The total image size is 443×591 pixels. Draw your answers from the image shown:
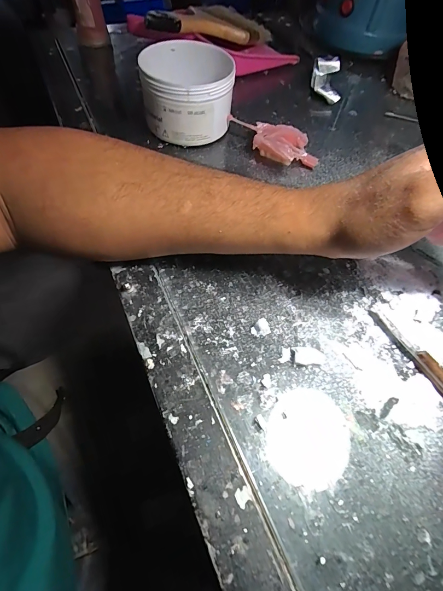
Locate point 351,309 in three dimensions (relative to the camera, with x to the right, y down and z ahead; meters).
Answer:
(0.099, 0.011, 0.241)

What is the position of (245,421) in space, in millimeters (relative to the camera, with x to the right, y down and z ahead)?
(15, 78, 194)

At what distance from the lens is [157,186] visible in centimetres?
20.7

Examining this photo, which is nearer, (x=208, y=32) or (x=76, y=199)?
(x=76, y=199)

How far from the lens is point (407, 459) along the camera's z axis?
18.8cm

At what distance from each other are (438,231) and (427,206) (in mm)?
55

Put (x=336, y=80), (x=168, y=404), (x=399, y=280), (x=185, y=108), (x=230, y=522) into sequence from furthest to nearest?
(x=336, y=80)
(x=185, y=108)
(x=399, y=280)
(x=168, y=404)
(x=230, y=522)

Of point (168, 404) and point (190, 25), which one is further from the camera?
point (190, 25)

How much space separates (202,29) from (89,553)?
59.6 cm

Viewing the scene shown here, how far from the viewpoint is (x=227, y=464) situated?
182 millimetres

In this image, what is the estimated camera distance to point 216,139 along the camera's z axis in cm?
33.4

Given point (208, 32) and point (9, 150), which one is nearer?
point (9, 150)

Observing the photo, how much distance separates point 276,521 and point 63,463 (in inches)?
11.61

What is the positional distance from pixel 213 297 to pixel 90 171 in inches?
4.64

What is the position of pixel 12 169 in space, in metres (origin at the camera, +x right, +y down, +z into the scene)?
(-0.134, -0.081, 0.203)

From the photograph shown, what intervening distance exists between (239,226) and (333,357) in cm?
11.0

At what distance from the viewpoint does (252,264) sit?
255 mm

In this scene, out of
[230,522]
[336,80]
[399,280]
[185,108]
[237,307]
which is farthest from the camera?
[336,80]

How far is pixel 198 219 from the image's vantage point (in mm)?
206

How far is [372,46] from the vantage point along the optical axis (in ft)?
1.490

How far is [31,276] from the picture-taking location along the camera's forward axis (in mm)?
1083

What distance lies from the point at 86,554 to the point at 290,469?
0.877 feet

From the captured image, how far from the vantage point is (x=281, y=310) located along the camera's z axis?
0.774 feet
